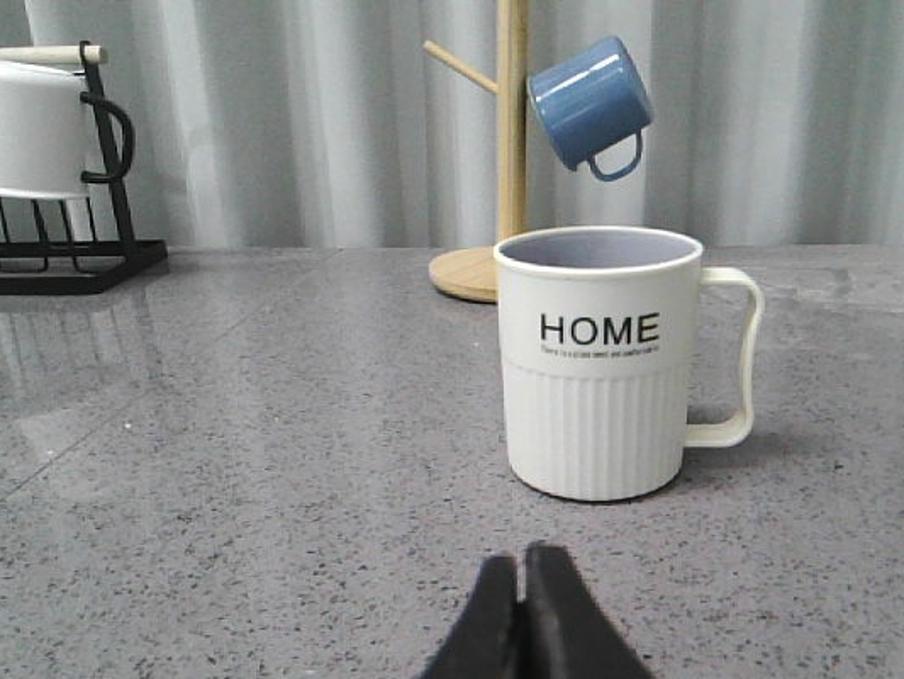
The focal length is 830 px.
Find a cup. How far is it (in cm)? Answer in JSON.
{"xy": [599, 301], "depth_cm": 30.0}
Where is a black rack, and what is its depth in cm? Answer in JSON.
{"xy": [44, 262], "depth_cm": 68.4}
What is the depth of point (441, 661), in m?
0.085
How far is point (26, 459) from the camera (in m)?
0.383
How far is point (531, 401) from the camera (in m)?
0.328
